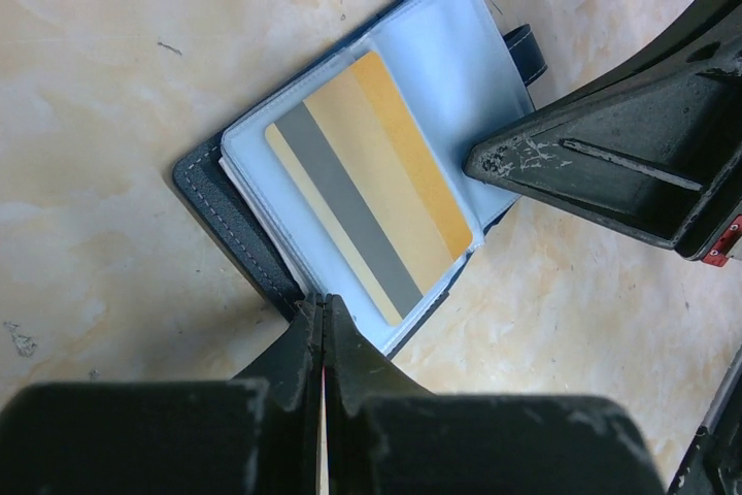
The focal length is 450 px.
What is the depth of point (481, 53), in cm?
18.5
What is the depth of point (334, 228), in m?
0.15
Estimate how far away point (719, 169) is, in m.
0.15
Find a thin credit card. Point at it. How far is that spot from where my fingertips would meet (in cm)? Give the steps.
Where the fingertips would meet: pixel (323, 305), depth ≈ 14.9 cm
Thin credit card: pixel (347, 143), depth ≈ 15.1 cm
Forward = object depth - fingertip depth = 15.1 - 14.9 = 0.2 cm
Right of the fingertips ≈ 0.8 cm
Down from the fingertips ≈ -5.4 cm
Total distance = √(forward² + right² + down²) = √(0.2² + 0.8² + (-5.4)²) = 5.5 cm
